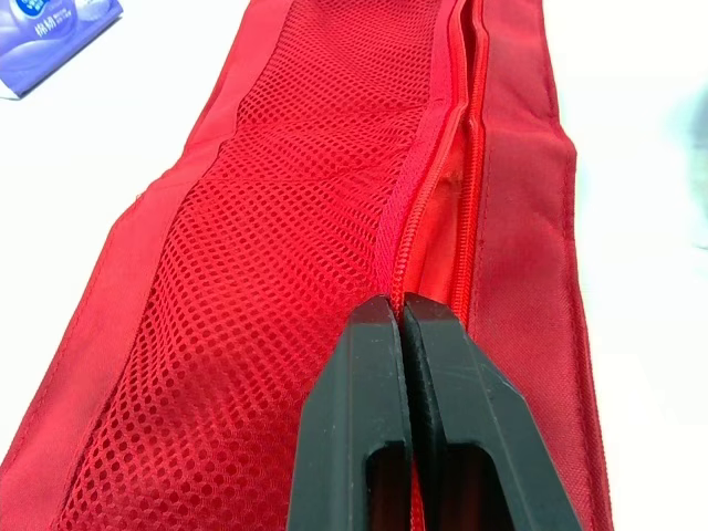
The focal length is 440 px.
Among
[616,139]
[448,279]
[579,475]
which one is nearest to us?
[579,475]

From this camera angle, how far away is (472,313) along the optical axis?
0.119 meters

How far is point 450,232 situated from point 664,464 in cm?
7.8

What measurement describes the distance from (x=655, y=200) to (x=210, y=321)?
0.480 feet

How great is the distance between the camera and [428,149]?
0.461 feet

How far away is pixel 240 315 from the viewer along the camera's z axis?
0.123 m

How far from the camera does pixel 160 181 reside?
0.181m

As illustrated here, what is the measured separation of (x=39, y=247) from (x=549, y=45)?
0.829 feet

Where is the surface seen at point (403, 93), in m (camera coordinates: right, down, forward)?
(0.019, -0.069, 0.170)

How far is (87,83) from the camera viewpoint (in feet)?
0.960

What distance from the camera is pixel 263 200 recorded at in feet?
0.500

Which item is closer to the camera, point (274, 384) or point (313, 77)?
point (274, 384)

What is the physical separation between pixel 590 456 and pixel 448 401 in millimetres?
64

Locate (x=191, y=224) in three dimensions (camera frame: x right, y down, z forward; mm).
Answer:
(-57, -16, 151)

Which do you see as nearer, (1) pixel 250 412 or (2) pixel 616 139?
(1) pixel 250 412

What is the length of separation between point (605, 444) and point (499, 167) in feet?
0.286

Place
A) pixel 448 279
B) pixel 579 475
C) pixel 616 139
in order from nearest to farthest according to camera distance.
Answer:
pixel 579 475 < pixel 448 279 < pixel 616 139

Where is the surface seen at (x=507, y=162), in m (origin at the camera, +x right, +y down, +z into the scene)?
(0.051, -0.036, 0.146)

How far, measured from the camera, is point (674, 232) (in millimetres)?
133

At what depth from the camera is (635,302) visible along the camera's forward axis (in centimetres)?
12.2

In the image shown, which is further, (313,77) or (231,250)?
(313,77)

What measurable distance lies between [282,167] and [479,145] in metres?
0.071

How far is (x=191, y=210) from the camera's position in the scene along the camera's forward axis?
0.156m
